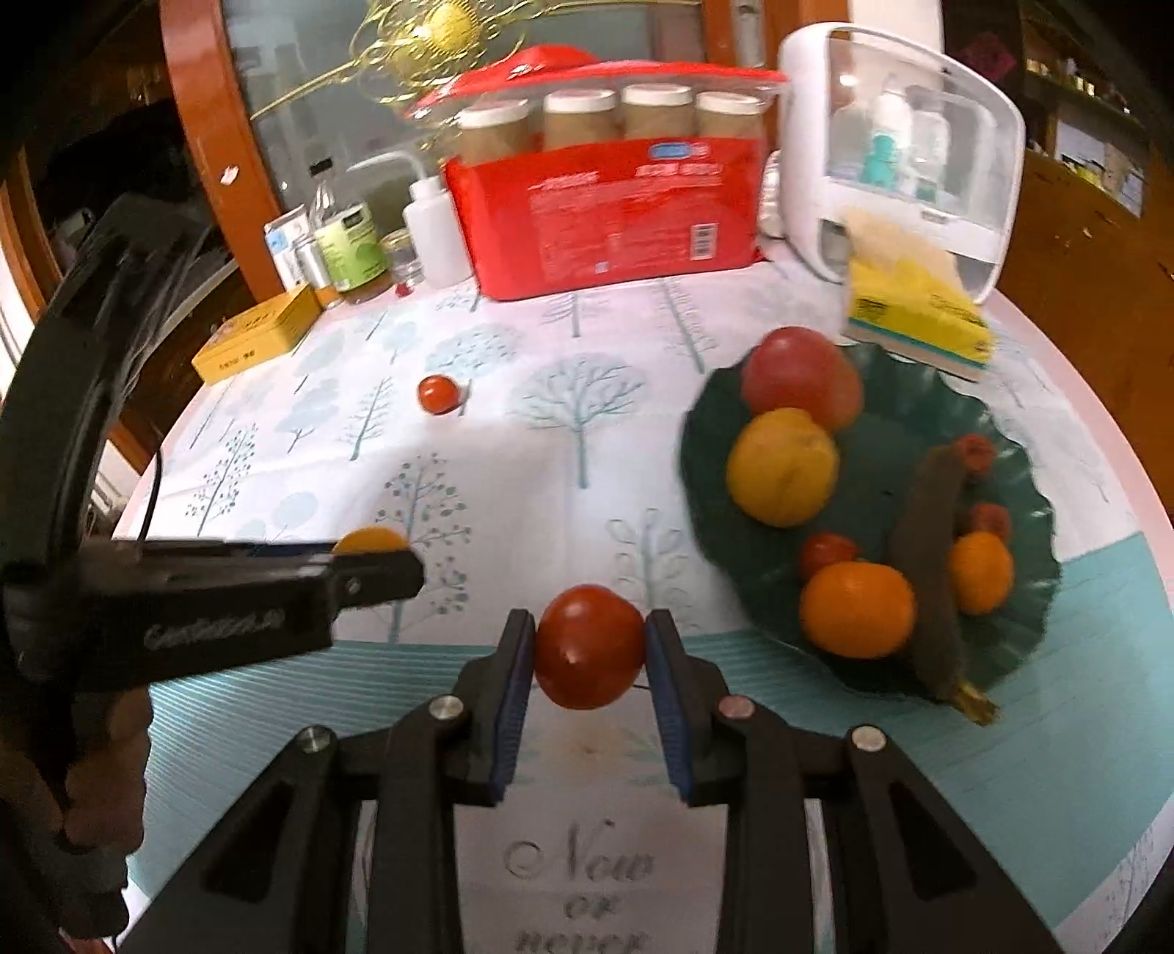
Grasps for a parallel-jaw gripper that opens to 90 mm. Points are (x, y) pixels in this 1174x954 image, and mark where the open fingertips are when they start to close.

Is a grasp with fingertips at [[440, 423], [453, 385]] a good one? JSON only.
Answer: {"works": true}

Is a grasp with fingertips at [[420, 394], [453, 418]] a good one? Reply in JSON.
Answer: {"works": true}

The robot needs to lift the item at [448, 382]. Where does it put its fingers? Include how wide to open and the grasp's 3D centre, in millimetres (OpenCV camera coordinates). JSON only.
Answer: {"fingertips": [[404, 428], [476, 379]], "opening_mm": 64, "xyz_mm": [-105, -73, 301]}

